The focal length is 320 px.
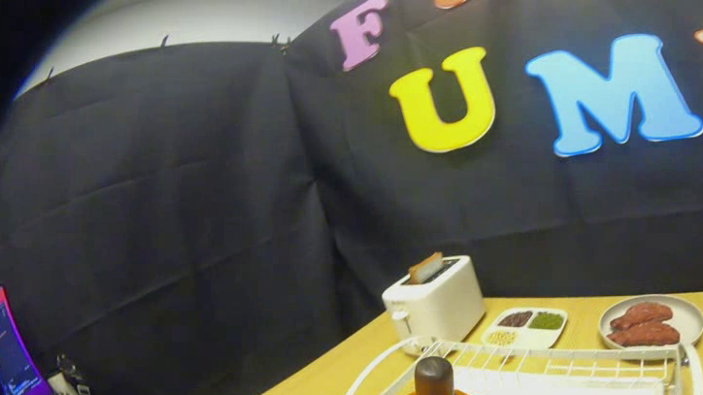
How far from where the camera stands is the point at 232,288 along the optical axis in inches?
36.10

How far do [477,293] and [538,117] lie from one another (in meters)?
0.501

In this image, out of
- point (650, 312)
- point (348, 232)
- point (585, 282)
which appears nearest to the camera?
point (650, 312)

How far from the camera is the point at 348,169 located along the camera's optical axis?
1088 mm

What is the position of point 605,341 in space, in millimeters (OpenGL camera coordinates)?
(402, -250, -339)

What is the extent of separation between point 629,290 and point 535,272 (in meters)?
0.247

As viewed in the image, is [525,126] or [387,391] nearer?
[387,391]

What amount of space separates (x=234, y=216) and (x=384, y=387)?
29.20 inches

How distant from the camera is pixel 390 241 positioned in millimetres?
997

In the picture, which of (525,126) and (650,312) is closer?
(650,312)

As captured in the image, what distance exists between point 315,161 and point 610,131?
969mm

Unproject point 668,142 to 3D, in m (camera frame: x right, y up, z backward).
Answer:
(0.616, 0.194, -0.408)

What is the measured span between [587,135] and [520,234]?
32.7 centimetres

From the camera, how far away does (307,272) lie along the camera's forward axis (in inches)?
42.53

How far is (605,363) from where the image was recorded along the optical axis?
29.8 cm

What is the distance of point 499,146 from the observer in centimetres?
71.8

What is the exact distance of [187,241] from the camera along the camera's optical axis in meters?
0.877

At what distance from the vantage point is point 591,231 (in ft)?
1.828

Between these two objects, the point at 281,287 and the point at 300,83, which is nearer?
the point at 281,287

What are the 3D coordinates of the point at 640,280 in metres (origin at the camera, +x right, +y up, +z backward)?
(0.621, -0.174, -0.459)

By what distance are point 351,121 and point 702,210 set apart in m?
1.036

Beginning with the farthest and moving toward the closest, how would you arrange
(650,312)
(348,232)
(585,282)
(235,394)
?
(348,232) > (235,394) > (585,282) > (650,312)

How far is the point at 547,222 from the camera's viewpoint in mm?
640
